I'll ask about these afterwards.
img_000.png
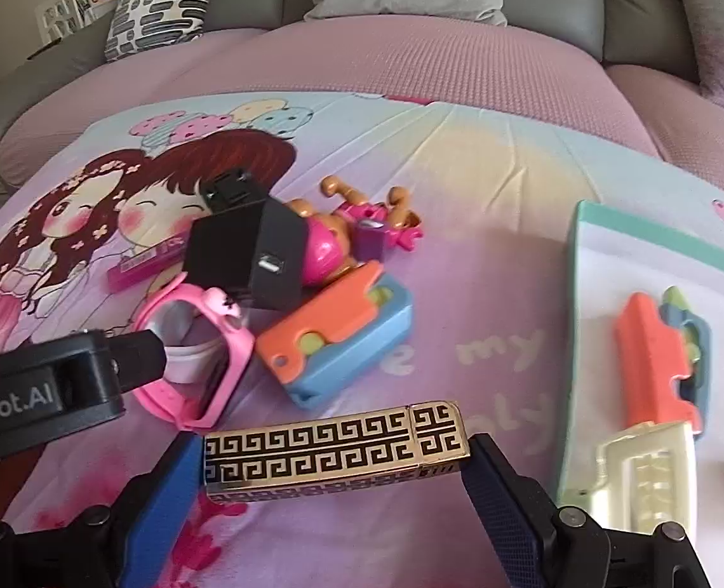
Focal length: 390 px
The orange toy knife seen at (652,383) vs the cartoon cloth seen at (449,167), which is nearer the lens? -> The orange toy knife
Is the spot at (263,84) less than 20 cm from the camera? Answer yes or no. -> No
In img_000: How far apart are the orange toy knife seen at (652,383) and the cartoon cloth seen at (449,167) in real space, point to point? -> About 18.7 cm
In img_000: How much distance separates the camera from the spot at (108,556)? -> About 5.3 cm
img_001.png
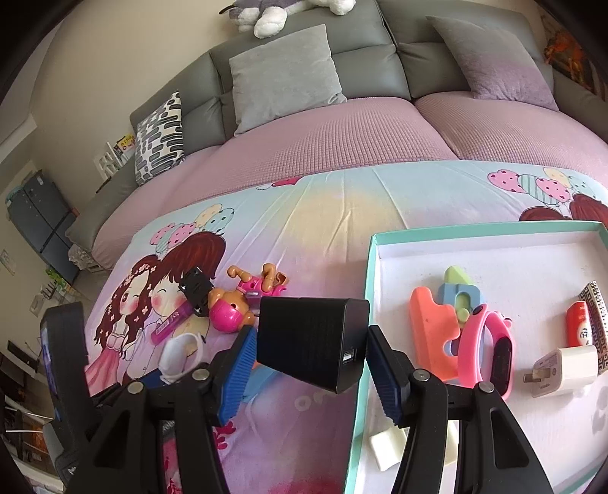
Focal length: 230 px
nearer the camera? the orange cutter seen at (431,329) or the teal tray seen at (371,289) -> The orange cutter
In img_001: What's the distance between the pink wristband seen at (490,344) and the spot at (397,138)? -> About 38.4 cm
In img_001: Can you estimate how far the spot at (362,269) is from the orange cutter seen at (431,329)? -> About 9.1 cm
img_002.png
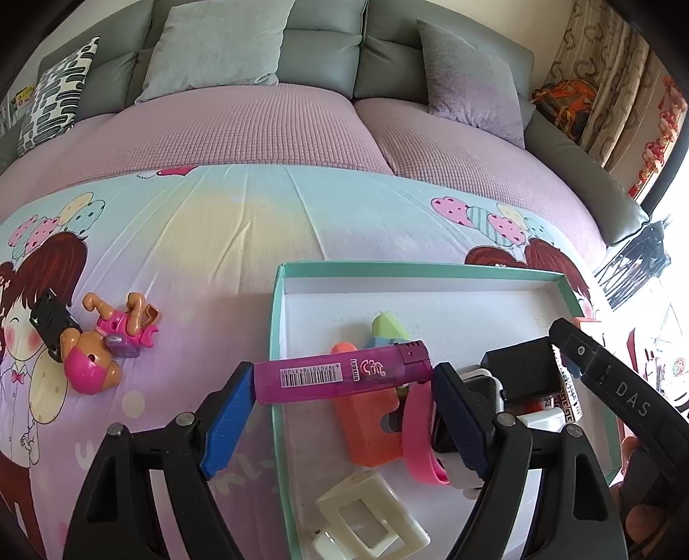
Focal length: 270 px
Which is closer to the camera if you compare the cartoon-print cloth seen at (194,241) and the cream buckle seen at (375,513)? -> The cream buckle
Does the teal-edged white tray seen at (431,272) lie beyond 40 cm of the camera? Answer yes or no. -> No
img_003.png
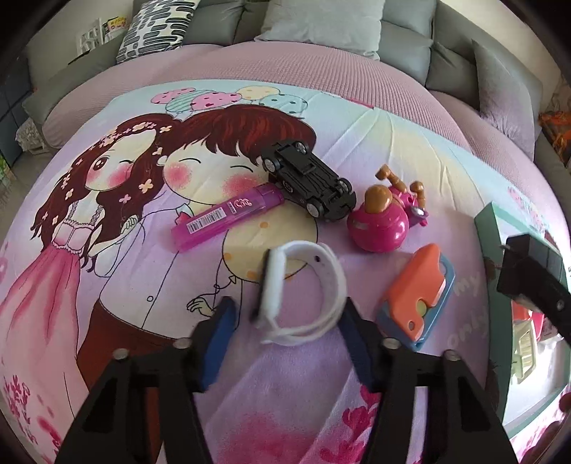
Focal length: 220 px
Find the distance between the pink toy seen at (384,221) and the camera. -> About 11.8 cm
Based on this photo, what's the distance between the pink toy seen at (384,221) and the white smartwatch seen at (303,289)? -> About 6.2 cm
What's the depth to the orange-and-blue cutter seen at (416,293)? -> About 11.3 cm
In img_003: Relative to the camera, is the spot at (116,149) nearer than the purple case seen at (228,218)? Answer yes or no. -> No
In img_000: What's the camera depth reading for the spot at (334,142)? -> About 28.6 cm
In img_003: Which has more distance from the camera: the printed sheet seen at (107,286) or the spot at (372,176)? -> The spot at (372,176)
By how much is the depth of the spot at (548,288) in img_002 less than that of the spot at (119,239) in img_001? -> 48.0 cm
